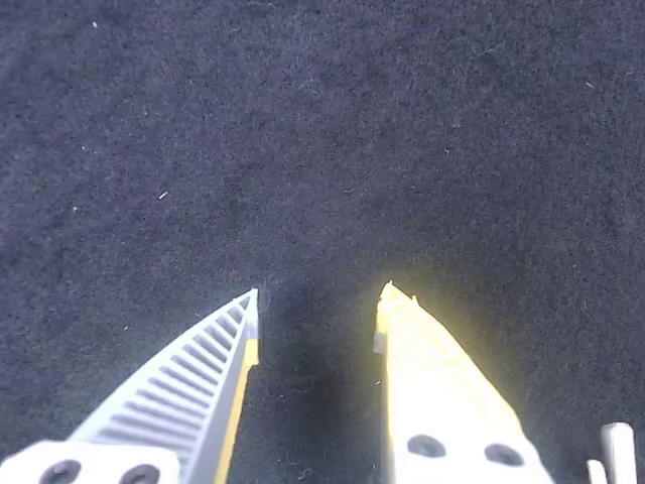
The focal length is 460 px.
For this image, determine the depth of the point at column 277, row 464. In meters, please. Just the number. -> 0.16
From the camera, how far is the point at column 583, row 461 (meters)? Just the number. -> 0.18
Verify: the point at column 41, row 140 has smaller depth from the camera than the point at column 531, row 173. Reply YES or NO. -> YES
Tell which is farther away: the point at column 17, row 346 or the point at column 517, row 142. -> point at column 517, row 142
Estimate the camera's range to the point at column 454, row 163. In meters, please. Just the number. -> 0.16
